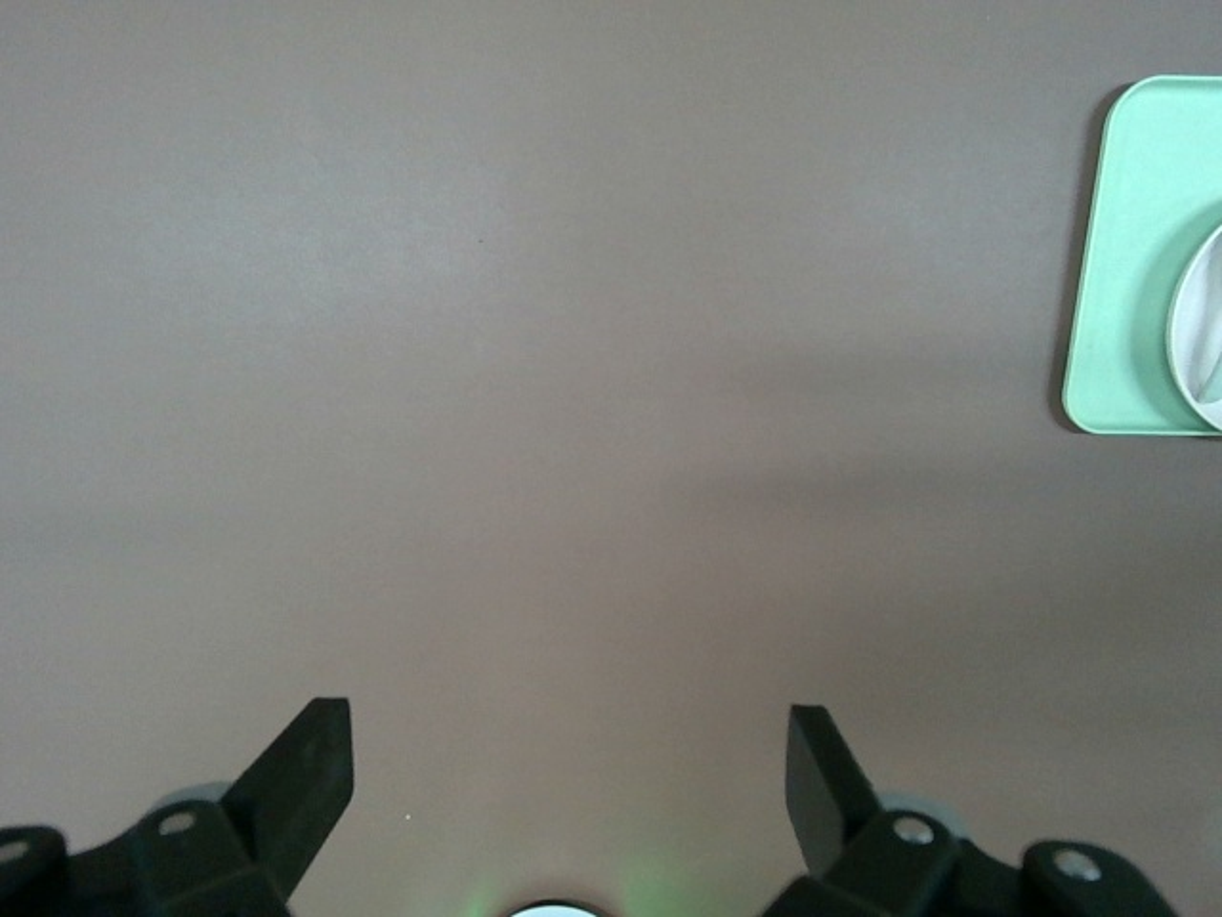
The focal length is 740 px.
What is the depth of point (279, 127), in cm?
53.9
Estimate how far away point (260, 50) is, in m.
0.527
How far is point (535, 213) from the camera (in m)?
0.557
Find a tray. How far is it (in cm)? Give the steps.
Pixel: (1127, 251)
Edge pixels: (1140, 432), (1146, 80)
Span in the image = sqrt((1146 - 1140)^2 + (432 - 80)^2) = 352 px
Physical span ≈ 26.6 cm
Depth = focal length * physical span / span in the image = 740 * 26.6 / 352 = 55.9 cm
